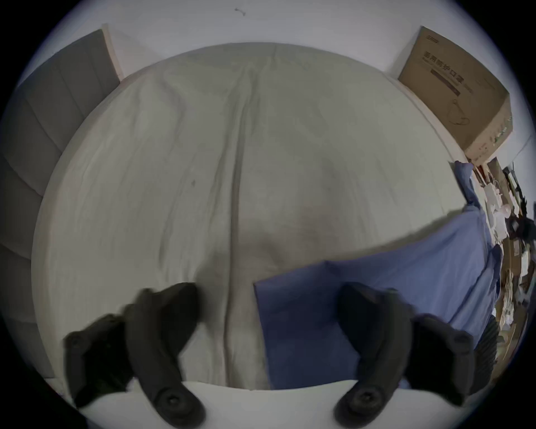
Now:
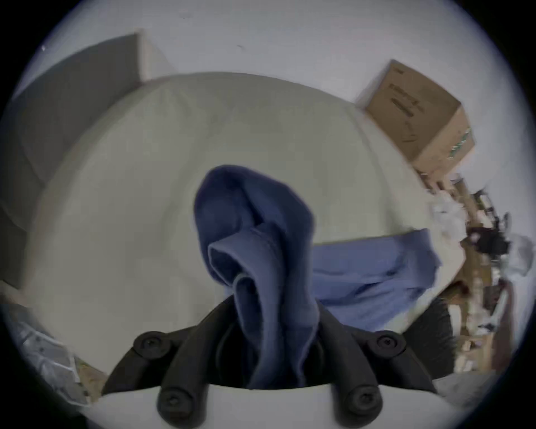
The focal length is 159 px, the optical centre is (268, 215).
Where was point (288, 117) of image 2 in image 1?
[355, 99]
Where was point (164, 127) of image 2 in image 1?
[134, 158]
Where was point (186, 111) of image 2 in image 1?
[173, 111]
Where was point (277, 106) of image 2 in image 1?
[328, 81]
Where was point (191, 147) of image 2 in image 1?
[198, 213]
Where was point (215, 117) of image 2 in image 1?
[235, 110]
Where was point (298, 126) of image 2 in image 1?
[378, 116]
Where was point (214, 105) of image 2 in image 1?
[224, 88]
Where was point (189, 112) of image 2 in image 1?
[180, 112]
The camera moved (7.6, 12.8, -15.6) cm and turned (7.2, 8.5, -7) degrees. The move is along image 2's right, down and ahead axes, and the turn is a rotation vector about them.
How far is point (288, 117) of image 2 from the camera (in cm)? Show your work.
In image 1: (355, 99)
Lens distortion: too large to triangulate
Depth ≈ 38.6 cm
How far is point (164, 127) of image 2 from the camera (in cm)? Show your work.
In image 1: (134, 158)
Lens distortion: too large to triangulate
Depth ≈ 26.3 cm
